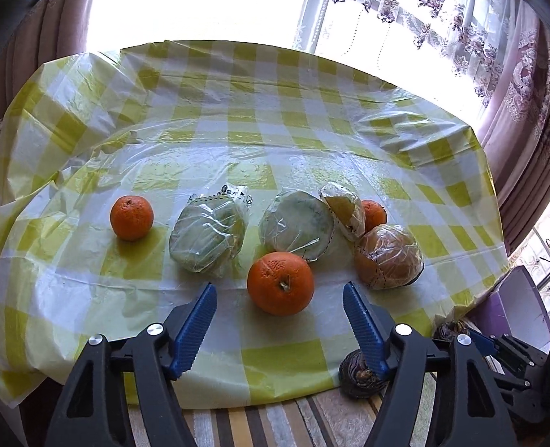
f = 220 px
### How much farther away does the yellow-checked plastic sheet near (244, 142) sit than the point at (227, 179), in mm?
79 millimeters

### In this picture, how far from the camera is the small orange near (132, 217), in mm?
156 millimeters

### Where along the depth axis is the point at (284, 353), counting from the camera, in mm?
133 millimeters

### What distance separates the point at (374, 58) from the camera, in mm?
524 millimeters

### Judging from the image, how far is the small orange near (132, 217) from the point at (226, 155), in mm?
172 millimeters

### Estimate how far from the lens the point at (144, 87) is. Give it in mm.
362 millimeters

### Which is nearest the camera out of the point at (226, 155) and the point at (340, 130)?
The point at (226, 155)

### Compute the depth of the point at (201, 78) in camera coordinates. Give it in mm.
416 millimeters

